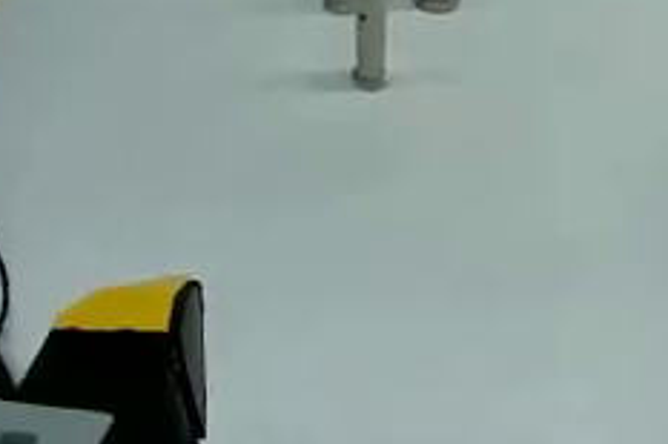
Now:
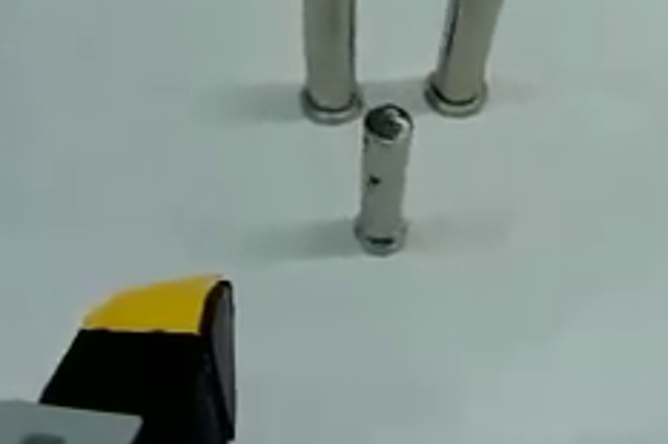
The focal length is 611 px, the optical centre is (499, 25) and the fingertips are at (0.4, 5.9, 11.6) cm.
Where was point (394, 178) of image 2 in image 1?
[376, 19]
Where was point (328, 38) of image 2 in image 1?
out of view
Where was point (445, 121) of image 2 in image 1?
[427, 16]
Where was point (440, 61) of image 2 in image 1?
out of view
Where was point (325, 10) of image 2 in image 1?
out of view
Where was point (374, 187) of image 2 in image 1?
[363, 26]
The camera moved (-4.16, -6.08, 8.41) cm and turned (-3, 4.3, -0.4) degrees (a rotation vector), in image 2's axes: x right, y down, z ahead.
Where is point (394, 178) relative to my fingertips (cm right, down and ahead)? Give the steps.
Match in image 1: (376, 19)
Lens distortion: small
Corrected for the turn = (376, 19) rotated by (3, -4.3, 0.4) degrees = (327, -14)
Parallax in y = -14 − 178 = -192 px
Pixels from centre = -14 − 25 = -39 px
Depth = (focal length × move down − pixels from centre × move ahead) ÷ parallax = (611 × (-6.08) − (-39) × 8.41) ÷ (-192) = (-3714.88 − (-327.99)) ÷ (-192) = -3386.89 ÷ (-192) = 17.6 cm
Right of the camera ≈ -3.1 cm
Down from the camera ≈ 4.6 cm
Offset = (right, down, depth) − fingertips = (-3.1, 4.6, 17.6) − (0.4, 5.9, 11.6) = (-3.5, -1.3, 6.0) cm
Between the fingers? no
